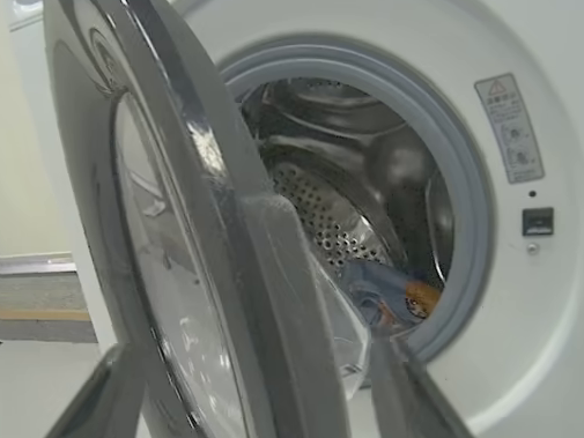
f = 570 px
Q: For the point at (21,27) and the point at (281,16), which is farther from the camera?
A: The point at (21,27).
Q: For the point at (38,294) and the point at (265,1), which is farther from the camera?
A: The point at (38,294).
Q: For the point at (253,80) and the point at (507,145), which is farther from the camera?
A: The point at (253,80).
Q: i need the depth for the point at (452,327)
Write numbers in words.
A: Fifty centimetres.
